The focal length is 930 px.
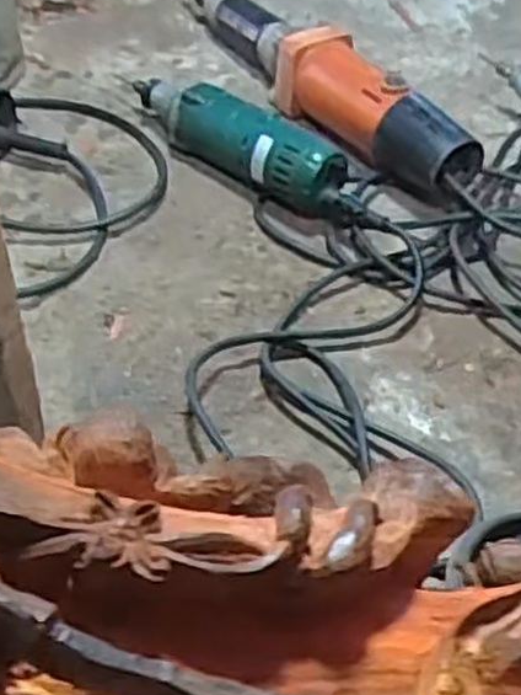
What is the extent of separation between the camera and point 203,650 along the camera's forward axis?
0.228m

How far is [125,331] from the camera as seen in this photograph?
2.123 ft

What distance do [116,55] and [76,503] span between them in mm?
751

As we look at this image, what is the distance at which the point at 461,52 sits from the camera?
961 mm

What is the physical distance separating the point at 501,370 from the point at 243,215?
239 mm

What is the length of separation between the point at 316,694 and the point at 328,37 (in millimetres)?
692

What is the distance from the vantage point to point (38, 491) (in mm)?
231

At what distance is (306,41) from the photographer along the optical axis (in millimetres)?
816

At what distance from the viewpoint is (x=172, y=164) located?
787 millimetres

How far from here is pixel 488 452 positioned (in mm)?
595

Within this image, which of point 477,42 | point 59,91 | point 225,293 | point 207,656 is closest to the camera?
point 207,656

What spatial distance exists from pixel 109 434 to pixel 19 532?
0.265 feet

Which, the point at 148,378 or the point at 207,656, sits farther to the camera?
the point at 148,378

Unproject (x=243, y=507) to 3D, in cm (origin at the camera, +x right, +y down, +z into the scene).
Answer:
(-0.6, 5.7, 33.0)

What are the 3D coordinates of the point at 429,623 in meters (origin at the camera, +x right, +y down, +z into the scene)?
(0.048, 0.079, 0.259)

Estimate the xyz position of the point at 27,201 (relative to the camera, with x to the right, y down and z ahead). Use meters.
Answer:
(-0.183, -0.114, 0.756)

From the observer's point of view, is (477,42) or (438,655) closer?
(438,655)

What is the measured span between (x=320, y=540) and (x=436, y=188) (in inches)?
21.43

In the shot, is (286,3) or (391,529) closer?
(391,529)

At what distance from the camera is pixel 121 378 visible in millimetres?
613

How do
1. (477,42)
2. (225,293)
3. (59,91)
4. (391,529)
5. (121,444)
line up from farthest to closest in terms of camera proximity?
(477,42)
(59,91)
(225,293)
(121,444)
(391,529)

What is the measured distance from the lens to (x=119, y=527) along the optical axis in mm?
219

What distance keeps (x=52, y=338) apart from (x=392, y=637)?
436 mm
